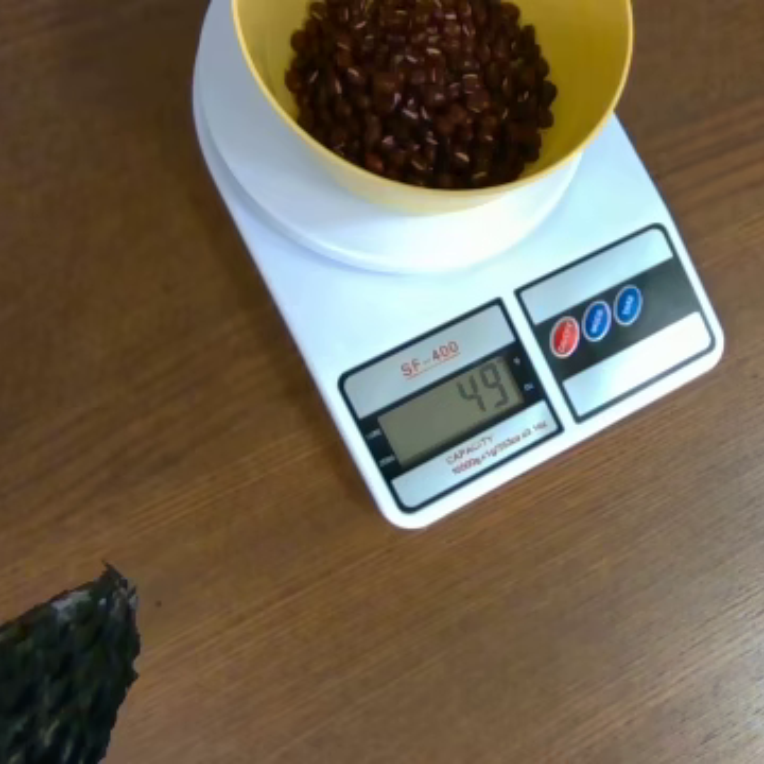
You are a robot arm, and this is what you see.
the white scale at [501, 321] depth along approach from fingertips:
170 mm
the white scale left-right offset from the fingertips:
13 mm to the right
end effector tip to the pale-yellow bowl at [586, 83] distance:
193 mm
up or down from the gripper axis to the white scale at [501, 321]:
down
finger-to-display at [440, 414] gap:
158 mm
